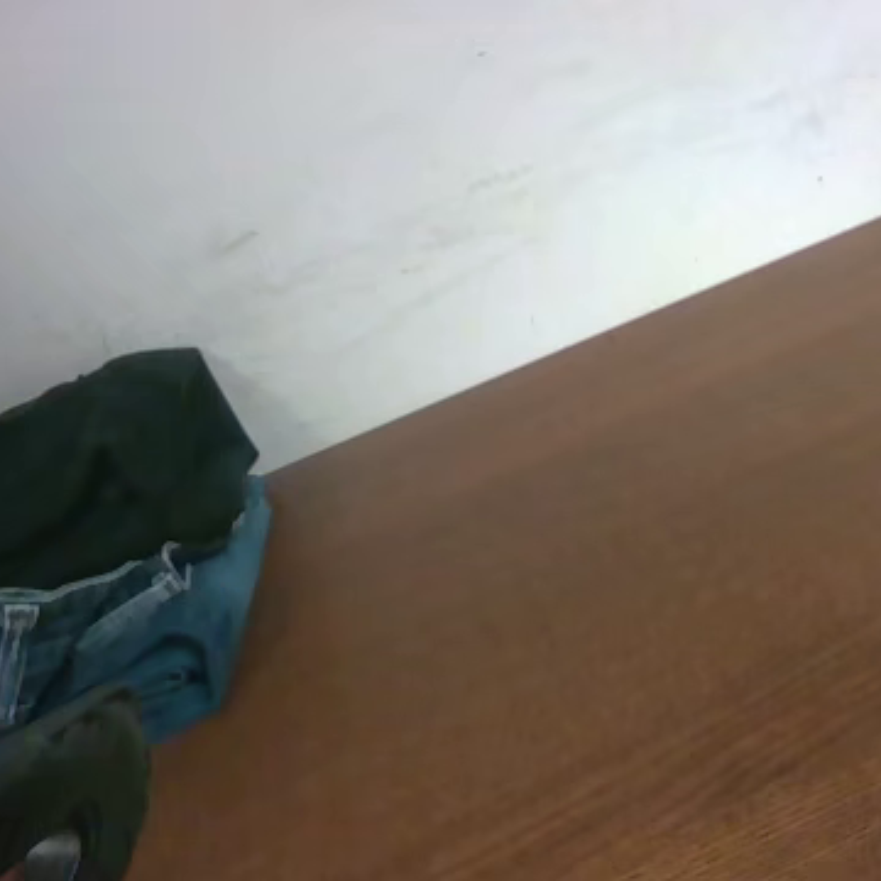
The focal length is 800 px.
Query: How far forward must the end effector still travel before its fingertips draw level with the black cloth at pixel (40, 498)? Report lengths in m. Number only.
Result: 0.304
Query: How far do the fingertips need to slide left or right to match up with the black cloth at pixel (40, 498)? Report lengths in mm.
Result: left 273
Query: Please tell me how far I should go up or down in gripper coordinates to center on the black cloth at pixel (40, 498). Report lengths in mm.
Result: down 146
